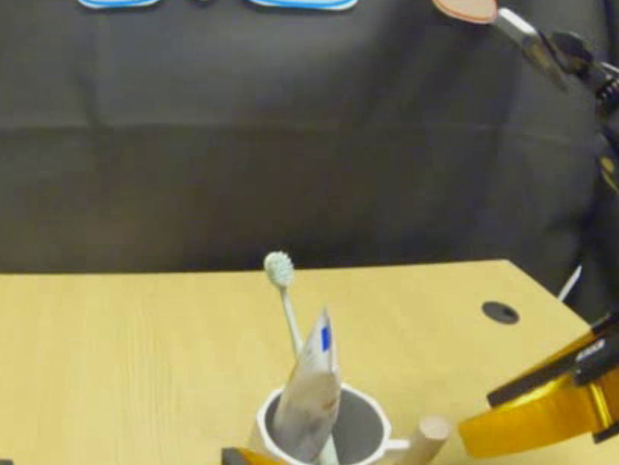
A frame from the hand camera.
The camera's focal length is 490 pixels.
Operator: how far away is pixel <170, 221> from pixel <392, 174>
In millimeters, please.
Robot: It's about 346 millimeters.
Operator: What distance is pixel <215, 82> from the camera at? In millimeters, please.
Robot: 622 millimeters, roughly.
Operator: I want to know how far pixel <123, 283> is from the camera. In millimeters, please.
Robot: The depth is 561 millimeters.
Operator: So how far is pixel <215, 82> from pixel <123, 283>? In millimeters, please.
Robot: Straight line: 328 millimeters.
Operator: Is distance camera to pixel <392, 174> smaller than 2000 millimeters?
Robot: Yes.
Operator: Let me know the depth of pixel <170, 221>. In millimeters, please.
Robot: About 664 millimeters from the camera.
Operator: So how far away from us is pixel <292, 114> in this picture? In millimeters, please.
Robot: 677 millimeters or so.
